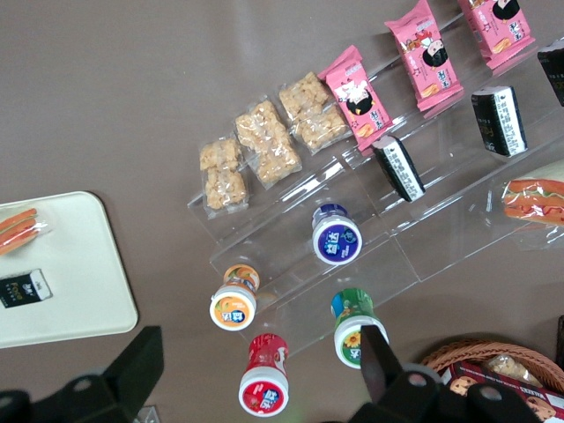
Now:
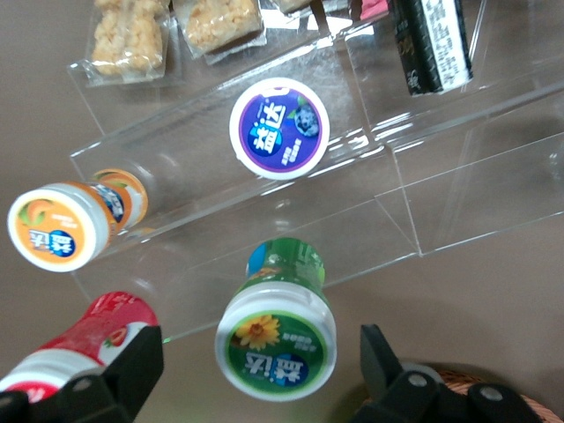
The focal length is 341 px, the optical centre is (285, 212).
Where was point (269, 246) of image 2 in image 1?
[341, 295]
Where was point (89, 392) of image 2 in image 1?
on the gripper
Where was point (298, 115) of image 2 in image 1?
[345, 235]
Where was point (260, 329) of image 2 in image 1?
[354, 338]
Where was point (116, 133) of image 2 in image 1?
[217, 233]
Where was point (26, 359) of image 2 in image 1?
[246, 374]
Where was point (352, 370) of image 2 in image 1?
[400, 352]
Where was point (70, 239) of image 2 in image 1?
[241, 313]
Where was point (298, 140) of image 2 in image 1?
[347, 246]
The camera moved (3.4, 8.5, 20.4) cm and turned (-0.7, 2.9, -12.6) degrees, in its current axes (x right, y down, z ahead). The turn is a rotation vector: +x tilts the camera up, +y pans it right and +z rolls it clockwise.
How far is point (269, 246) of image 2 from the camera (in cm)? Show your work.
In image 1: (341, 295)
Lens distortion: small
Without the rotation = (341, 295) rotated by (0.7, -2.9, 12.6) degrees = (305, 298)
Parallax in y = 298 - 246 = 52 px
Pixels from centre = 298 - 212 = 86 px
Depth = (focal length · move down - pixels from centre · move ahead) / parallax = (341 · 8.5 - 86 · 20.4) / 52 = (2898.5 - 1754.4) / 52 = 1144.1 / 52 = 22.0 cm
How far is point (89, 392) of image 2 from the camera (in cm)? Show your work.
In image 1: it moves with the camera, so can't triangulate
Estimated depth ≈ 9.2 cm
